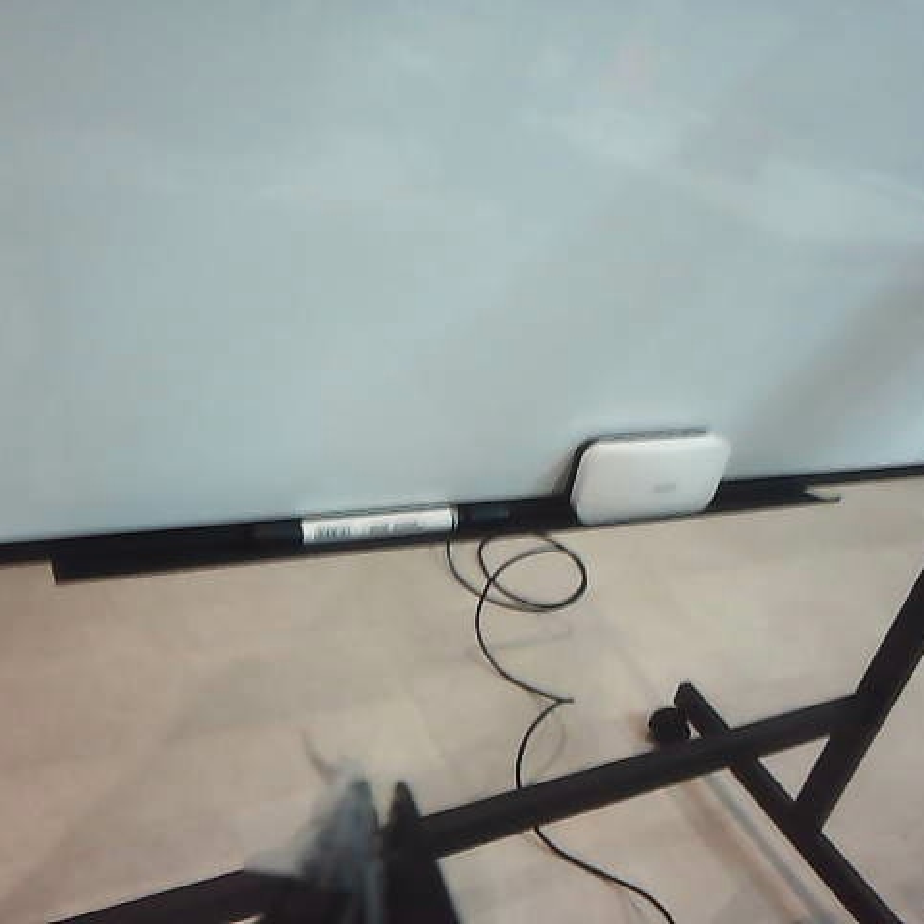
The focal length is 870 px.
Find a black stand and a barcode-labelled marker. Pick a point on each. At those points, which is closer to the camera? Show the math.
Black stand: pixel (909, 638), depth ≈ 102.6 cm
Barcode-labelled marker: pixel (376, 526), depth ≈ 56.6 cm
Compare the depths: 56.6 < 102.6
Closer to the camera: barcode-labelled marker
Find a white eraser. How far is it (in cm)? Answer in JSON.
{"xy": [653, 476], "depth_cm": 63.3}
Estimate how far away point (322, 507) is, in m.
0.557
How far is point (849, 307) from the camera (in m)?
0.668
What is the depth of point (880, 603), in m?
1.894
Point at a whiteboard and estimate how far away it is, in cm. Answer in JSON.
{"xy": [310, 249], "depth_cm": 46.4}
